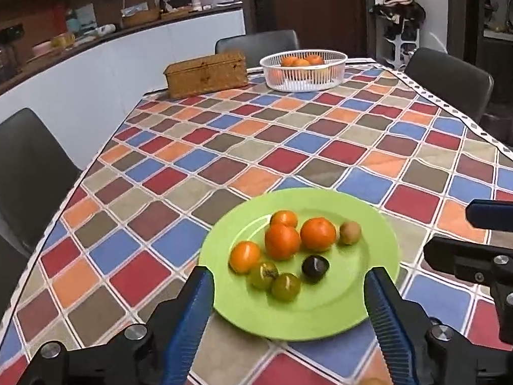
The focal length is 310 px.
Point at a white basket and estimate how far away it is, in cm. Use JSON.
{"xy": [304, 69], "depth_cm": 76.2}
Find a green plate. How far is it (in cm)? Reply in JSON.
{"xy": [333, 320], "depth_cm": 26.3}
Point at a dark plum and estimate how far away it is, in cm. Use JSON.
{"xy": [314, 269], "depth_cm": 30.5}
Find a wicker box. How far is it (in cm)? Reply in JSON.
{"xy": [206, 74], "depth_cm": 87.5}
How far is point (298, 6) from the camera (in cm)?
207.8
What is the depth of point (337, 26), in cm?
220.3
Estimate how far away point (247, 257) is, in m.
0.320
